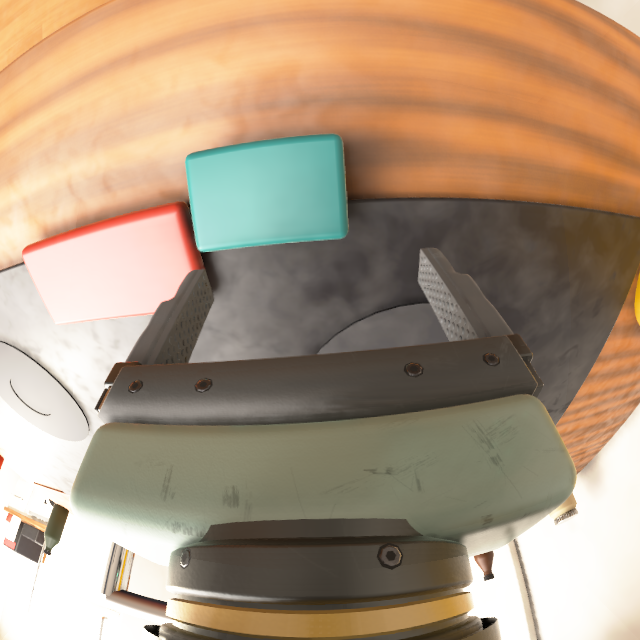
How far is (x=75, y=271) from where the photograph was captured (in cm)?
23.9

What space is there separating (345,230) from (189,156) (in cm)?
11.4

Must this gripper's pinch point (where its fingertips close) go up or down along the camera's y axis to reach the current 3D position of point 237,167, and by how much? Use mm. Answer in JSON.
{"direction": "up", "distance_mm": 71}

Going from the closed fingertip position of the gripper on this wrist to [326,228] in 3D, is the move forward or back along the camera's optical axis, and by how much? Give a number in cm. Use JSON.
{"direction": "forward", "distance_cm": 3.5}

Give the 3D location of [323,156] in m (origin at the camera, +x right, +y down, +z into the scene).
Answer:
(0.002, -0.100, 0.178)

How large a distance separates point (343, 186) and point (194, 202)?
0.097 metres

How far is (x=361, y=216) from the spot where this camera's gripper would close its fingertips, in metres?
0.109

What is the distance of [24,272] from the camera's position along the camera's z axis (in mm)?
255

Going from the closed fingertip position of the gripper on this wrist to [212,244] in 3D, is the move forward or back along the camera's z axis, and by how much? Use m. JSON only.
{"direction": "forward", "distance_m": 0.038}

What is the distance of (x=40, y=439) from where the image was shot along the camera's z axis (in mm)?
487

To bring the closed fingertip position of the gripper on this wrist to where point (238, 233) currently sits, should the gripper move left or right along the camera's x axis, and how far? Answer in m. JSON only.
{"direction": "left", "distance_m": 0.049}

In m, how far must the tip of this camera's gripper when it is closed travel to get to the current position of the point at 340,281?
0.122

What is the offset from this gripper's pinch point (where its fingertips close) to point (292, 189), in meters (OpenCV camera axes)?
(-0.013, -0.057, 0.024)

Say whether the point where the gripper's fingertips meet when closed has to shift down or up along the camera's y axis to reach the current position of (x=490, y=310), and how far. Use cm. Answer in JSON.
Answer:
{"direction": "down", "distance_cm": 2.0}

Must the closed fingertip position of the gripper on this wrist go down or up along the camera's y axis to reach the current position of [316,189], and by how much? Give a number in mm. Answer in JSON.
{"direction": "up", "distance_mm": 57}

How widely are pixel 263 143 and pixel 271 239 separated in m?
0.063

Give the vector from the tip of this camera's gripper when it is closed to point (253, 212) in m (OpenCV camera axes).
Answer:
(-0.039, -0.044, 0.030)

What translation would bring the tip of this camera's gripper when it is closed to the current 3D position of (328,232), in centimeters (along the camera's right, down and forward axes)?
(0.9, -3.2, 3.6)

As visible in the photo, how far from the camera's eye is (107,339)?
0.316 meters

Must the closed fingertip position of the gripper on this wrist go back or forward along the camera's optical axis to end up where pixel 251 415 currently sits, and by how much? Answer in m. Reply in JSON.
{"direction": "back", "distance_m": 0.097}
